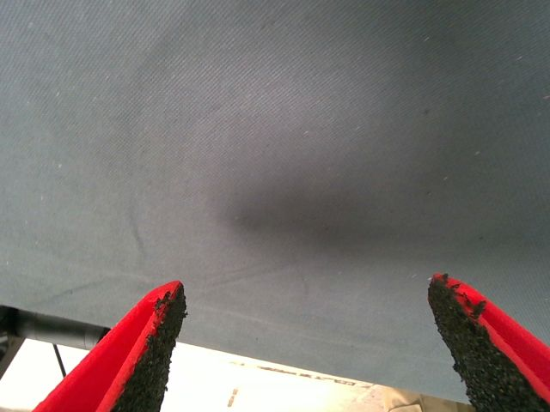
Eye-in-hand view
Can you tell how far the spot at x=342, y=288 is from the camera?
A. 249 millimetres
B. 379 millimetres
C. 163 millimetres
C
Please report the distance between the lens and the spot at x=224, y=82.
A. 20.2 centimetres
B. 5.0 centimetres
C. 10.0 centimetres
C
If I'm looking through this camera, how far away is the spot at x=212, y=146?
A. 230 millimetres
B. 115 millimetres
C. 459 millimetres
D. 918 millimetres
B
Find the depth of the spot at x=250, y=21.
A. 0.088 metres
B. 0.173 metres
A
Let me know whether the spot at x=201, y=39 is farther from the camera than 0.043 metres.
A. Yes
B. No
A
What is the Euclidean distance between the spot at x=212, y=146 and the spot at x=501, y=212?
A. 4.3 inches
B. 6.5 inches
A
